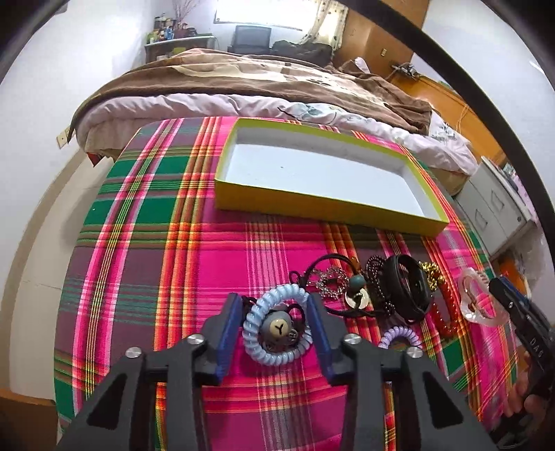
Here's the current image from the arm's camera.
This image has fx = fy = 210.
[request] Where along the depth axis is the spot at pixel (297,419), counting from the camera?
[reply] 10.3 cm
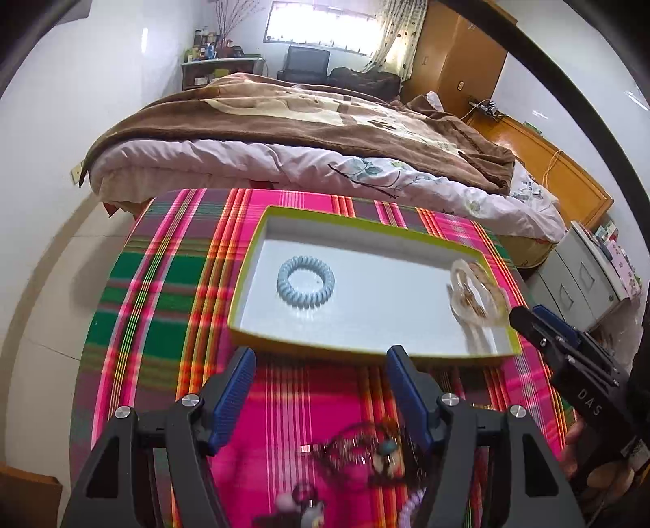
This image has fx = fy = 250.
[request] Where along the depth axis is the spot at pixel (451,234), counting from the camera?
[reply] 35.3 cm
